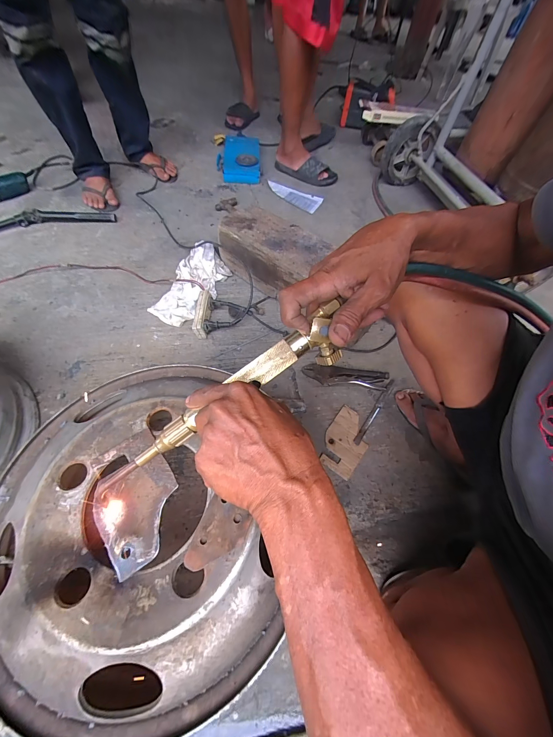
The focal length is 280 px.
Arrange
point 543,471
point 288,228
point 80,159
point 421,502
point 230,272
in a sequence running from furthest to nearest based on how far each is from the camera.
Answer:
point 80,159 > point 230,272 > point 288,228 > point 421,502 > point 543,471

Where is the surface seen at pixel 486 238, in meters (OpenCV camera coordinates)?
(0.244, -0.151, 0.322)

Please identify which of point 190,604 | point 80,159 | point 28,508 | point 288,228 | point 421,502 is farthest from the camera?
point 80,159

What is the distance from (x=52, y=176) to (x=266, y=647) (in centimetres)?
159.1

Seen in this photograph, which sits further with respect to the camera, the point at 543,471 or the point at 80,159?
the point at 80,159

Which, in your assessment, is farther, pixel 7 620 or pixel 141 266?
pixel 141 266

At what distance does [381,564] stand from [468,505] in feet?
0.74

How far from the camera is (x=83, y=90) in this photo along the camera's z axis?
1.32 meters

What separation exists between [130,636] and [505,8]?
5.647 ft

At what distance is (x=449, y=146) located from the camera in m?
1.15

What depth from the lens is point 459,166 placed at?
1.09m

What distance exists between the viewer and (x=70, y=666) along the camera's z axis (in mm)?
272

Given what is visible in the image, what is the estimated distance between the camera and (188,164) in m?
1.25

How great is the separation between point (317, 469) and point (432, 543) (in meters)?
0.48

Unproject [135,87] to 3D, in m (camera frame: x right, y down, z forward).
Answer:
(-0.477, -0.947, 0.932)

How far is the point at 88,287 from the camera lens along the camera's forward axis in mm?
816

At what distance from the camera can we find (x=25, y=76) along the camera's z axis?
0.78 meters

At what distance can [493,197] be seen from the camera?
1.04 metres

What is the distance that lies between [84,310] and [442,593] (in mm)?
925

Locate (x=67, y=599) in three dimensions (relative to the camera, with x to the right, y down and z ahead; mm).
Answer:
(-221, 244, 292)

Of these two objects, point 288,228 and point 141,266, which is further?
point 141,266

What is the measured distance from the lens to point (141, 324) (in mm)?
752

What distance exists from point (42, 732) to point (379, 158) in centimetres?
192.8
